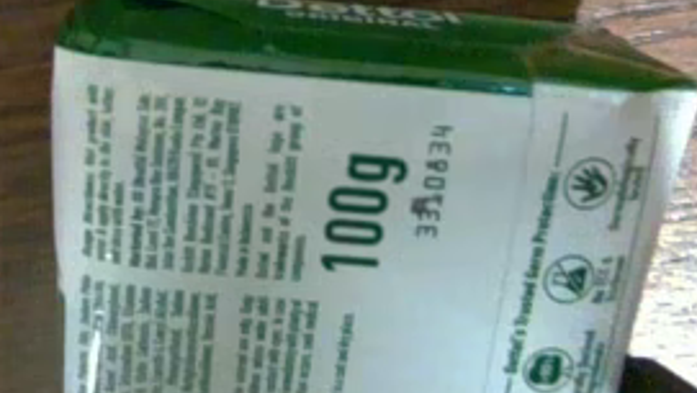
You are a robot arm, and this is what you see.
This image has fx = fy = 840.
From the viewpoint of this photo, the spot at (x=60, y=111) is 68 millimeters away.
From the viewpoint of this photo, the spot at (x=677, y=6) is 97 millimeters away.
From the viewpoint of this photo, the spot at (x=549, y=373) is 79 millimeters away.
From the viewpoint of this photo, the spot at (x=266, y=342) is 76 millimeters away.
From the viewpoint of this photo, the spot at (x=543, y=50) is 76 millimeters away.
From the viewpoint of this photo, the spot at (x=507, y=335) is 77 millimeters away.
